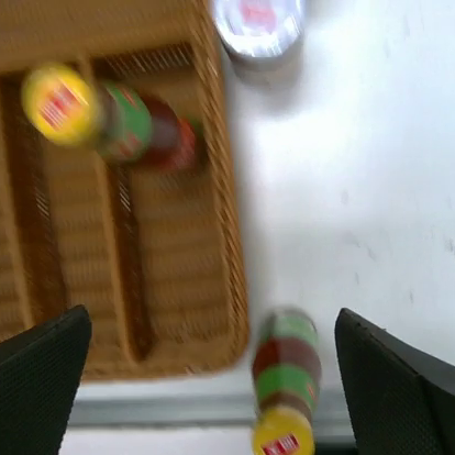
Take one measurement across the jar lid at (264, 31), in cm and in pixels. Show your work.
Actual size ≈ 5.5 cm
Edges: (219, 31), (302, 31)
Size in the image = 302 - 219 = 83 px
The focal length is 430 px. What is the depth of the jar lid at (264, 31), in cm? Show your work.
Depth = focal length × actual size / size in the image = 430 × 5.5 / 83 = 28.5 cm
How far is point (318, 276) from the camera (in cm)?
39.5
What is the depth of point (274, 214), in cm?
39.1
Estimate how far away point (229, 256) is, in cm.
34.3
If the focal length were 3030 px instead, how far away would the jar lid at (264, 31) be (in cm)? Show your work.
Depth = focal length × actual size / size in the image = 3030 × 5.5 / 83 = 200.8 cm
